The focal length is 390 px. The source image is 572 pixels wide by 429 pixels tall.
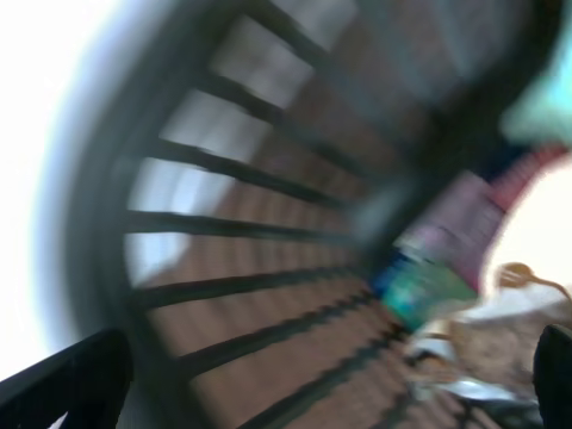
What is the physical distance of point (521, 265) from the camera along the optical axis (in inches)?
9.47

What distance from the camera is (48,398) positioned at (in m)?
0.076

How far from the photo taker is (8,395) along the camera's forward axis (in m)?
0.069

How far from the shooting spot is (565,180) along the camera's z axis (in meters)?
0.236

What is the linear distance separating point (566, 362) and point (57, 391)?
0.097 meters

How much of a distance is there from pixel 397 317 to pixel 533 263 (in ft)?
0.335

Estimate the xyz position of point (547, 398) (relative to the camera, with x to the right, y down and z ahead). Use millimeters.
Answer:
(53, 37, 74)

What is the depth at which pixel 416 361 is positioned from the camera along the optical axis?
261mm

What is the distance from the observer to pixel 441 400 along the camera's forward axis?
9.49 inches

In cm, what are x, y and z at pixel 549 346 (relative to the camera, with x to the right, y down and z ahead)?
(5.4, 2.7, 7.4)

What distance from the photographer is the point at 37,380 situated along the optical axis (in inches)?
2.89

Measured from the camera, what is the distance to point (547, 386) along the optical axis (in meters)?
0.073

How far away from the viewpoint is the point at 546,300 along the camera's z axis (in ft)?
0.746

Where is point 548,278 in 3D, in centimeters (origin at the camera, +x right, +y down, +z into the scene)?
(16.5, 4.0, 23.0)
